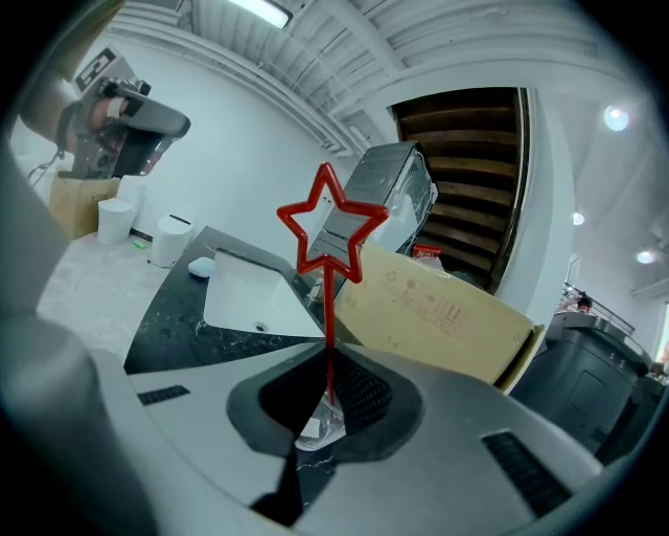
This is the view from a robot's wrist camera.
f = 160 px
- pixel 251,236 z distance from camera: 252 centimetres
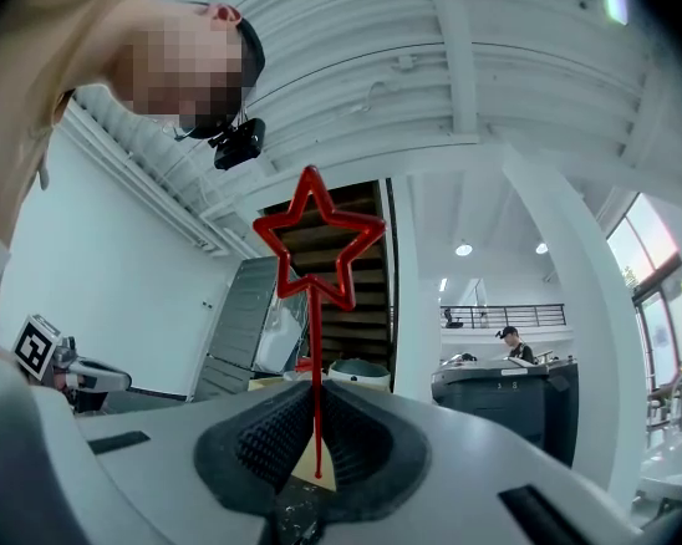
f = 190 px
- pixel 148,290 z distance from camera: 179 centimetres
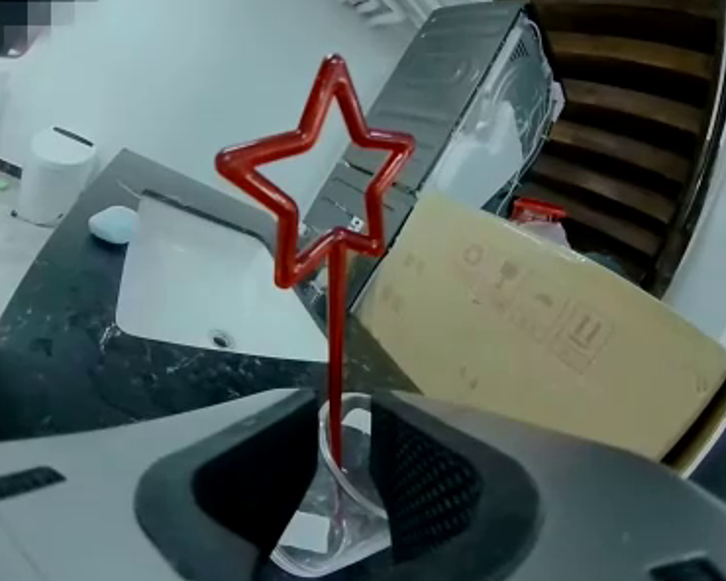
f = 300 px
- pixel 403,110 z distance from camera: 100 centimetres
